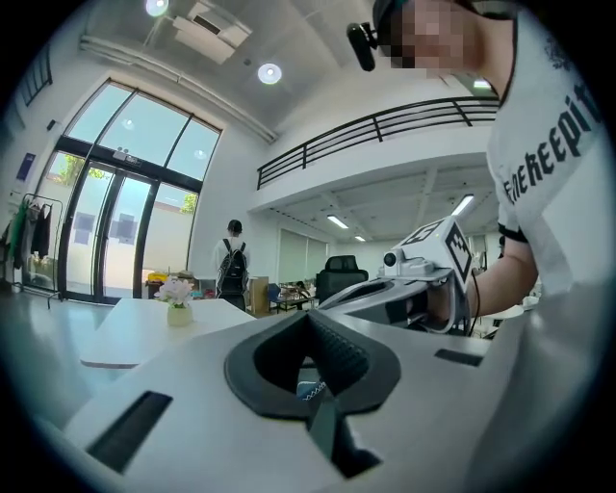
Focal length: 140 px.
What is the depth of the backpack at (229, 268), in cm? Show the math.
Physical span ≈ 32.8 cm
Endpoints: (220, 267), (247, 272)
Apparent span = √((247 - 220)² + (272 - 267)²) = 27 px
Distance = focal length × physical span / apparent span = 140 × 32.8 / 27 = 170.1 cm
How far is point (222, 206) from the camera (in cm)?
306.8
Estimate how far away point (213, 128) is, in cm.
284.7
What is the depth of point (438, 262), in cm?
11.6
